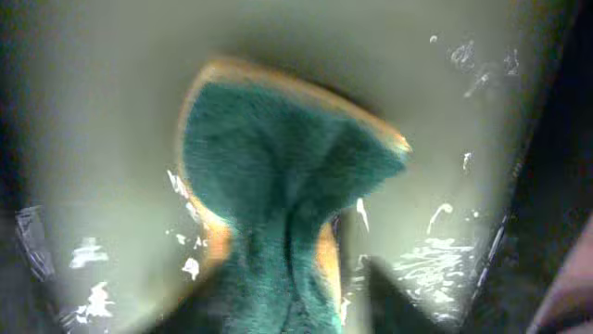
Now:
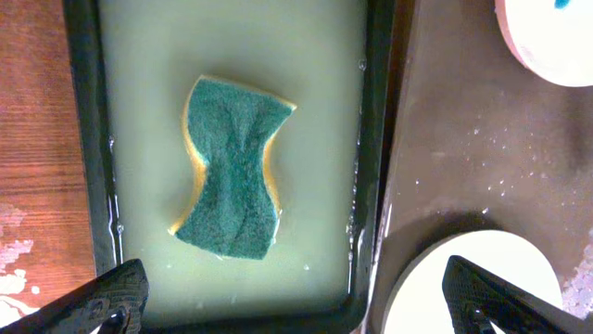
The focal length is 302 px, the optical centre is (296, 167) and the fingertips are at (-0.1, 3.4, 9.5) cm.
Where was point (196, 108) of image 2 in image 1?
[201, 134]
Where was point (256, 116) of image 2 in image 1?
[323, 159]
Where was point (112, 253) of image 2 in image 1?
out of view
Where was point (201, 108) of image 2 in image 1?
[211, 136]
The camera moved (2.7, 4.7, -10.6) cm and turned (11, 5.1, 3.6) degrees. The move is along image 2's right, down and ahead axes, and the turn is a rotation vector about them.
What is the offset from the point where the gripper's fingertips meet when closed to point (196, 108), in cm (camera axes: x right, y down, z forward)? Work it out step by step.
Same point in image 1: (201, 134)
Lens distortion: small
With the camera's turn undone = (201, 134) rotated by (-11, -5.1, -3.6) degrees = (170, 199)
Disparity in y = 199 - 108 = 91 px
Pixels from centre = 199 - 167 = 32 px
Depth = (focal length × move down - pixels from centre × move ahead) / disparity = (302 × 4.7 - 32 × (-10.6)) / 91 = (1419.4 - (-339.2)) / 91 = 1758.6 / 91 = 19.3 cm
Right of the camera = (x - centre x) × depth / focal length = (196 - 296) × 19.3 / 302 = -6.4 cm
Down from the camera = (y - centre y) × depth / focal length = (108 - 167) × 19.3 / 302 = -3.8 cm
From the fingertips = (right, down, depth) - fingertips = (-6.4, -3.8, 19.3) - (-0.1, 3.4, 9.5) = (-6.3, -7.2, 9.8) cm
Would closing now pinch that exact spot? no
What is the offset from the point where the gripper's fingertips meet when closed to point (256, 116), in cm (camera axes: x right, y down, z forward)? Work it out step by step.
Same point in image 1: (323, 159)
Lens distortion: small
With the camera's turn undone = (323, 159) rotated by (-11, -5.1, -3.6) degrees = (297, 217)
Disparity in y = 217 - 116 = 101 px
Pixels from centre = 217 - 167 = 50 px
Depth = (focal length × move down - pixels from centre × move ahead) / disparity = (302 × 4.7 - 50 × (-10.6)) / 101 = (1419.4 - (-530)) / 101 = 1949.4 / 101 = 19.3 cm
Right of the camera = (x - centre x) × depth / focal length = (256 - 296) × 19.3 / 302 = -2.6 cm
Down from the camera = (y - centre y) × depth / focal length = (116 - 167) × 19.3 / 302 = -3.3 cm
From the fingertips = (right, down, depth) - fingertips = (-2.6, -3.3, 19.3) - (-0.1, 3.4, 9.5) = (-2.5, -6.7, 9.8) cm
Would closing now pinch that exact spot? no
